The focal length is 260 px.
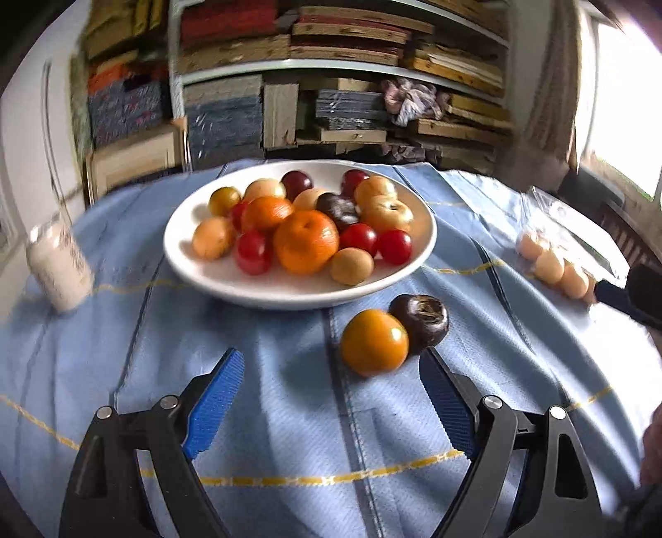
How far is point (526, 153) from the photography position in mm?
1049

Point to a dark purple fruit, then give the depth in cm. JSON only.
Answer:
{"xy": [420, 319], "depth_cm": 15.2}

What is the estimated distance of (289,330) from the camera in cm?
16.5

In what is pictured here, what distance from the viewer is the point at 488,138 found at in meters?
1.123

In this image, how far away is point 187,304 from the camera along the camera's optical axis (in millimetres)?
174

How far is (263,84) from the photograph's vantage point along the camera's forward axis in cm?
93.9

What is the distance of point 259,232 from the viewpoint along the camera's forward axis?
0.622 feet

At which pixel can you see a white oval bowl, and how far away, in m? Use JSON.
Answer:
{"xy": [215, 269], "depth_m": 0.191}

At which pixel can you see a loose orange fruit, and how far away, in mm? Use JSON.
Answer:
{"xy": [375, 342], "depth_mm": 128}

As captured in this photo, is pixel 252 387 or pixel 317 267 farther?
pixel 317 267

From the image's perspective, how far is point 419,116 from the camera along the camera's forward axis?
1027 millimetres

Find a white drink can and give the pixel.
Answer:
[60,265]

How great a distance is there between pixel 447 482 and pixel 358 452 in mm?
54

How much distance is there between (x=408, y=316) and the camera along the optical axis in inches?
6.06

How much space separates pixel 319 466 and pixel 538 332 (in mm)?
201

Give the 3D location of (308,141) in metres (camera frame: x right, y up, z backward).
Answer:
(-0.117, 0.701, -1.145)

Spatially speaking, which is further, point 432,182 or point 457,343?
point 432,182

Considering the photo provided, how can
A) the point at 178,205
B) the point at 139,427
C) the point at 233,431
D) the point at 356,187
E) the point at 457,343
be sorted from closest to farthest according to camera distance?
1. the point at 139,427
2. the point at 233,431
3. the point at 457,343
4. the point at 356,187
5. the point at 178,205

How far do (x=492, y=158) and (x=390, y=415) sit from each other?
5.690 feet

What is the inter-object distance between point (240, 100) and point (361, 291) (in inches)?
49.61

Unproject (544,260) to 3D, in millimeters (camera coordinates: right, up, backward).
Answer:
(236, 22, -209)
